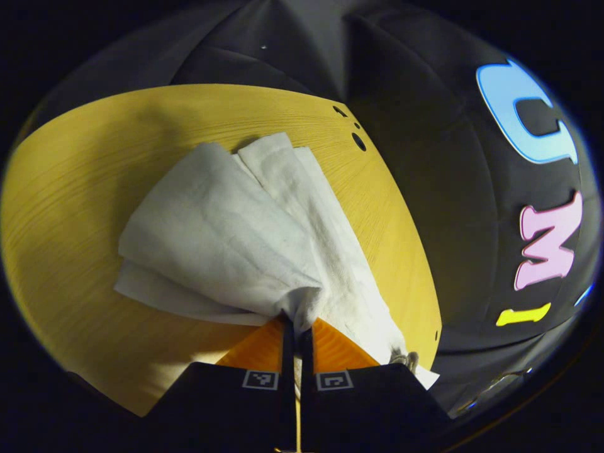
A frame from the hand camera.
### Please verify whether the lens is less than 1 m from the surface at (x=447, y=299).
Yes

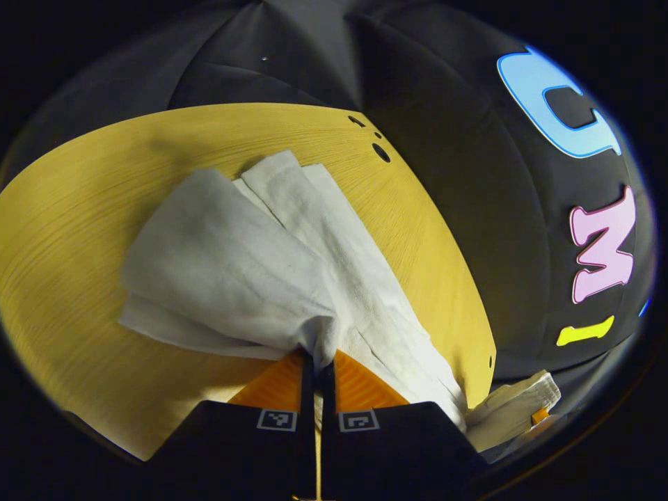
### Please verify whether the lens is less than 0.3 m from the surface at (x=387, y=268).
Yes

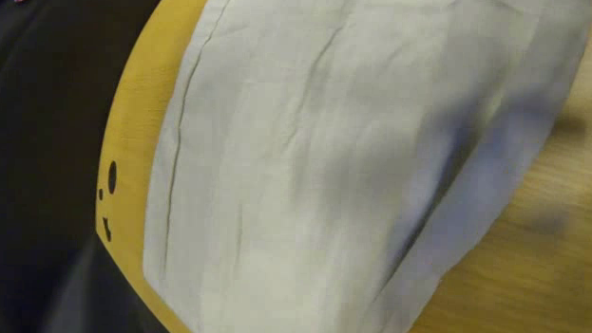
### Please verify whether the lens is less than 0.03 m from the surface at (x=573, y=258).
No

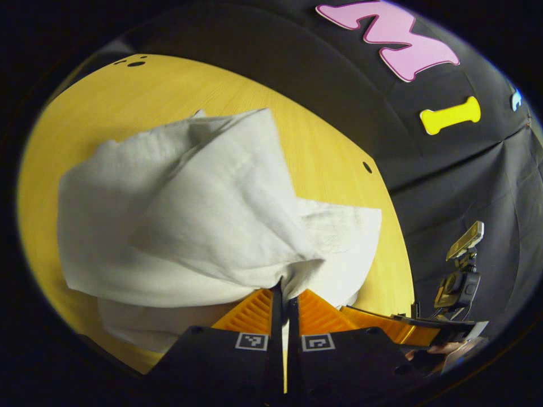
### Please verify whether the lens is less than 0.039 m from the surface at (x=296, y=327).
No

